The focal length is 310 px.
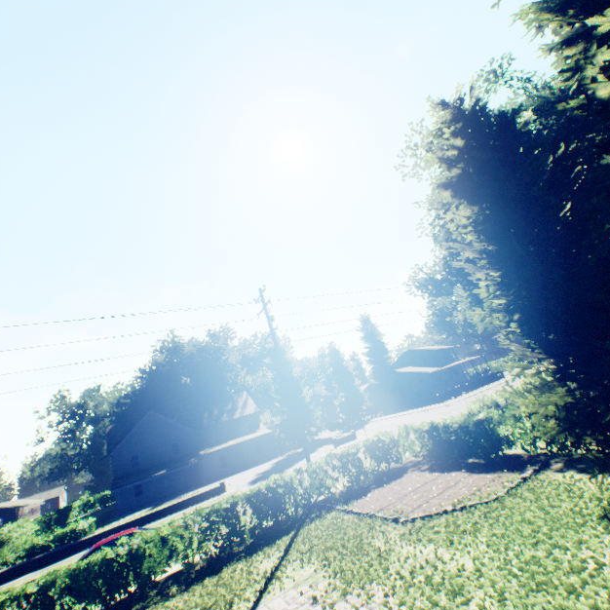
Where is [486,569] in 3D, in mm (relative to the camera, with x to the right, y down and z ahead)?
(3724, 5431, 6417)

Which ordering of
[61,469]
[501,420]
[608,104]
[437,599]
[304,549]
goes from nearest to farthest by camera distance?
1. [437,599]
2. [608,104]
3. [304,549]
4. [501,420]
5. [61,469]

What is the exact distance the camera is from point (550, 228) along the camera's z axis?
777 cm

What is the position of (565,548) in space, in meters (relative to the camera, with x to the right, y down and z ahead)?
(5.18, 4.84, 6.22)

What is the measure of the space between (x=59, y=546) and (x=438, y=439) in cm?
2675

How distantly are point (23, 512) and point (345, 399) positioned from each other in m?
78.1

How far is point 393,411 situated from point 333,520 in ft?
138

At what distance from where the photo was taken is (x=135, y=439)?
139ft

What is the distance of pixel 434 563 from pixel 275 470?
26775 millimetres

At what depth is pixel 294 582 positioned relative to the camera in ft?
27.6

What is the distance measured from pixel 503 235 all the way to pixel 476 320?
2625 millimetres

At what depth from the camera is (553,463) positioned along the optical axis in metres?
10.6

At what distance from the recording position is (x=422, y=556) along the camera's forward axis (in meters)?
7.63

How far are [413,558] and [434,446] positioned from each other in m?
8.61

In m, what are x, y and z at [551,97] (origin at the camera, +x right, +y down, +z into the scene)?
(17.44, -14.69, 22.10)

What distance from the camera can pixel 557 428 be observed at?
8.08 m

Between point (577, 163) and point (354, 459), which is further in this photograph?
point (354, 459)

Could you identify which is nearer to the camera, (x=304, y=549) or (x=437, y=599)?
(x=437, y=599)

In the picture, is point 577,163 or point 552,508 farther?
point 577,163

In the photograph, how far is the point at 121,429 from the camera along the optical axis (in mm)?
45122

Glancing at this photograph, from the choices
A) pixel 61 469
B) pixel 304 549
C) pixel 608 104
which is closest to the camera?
pixel 608 104

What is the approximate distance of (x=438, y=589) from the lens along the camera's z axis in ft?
20.5

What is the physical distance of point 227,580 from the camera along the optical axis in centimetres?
962
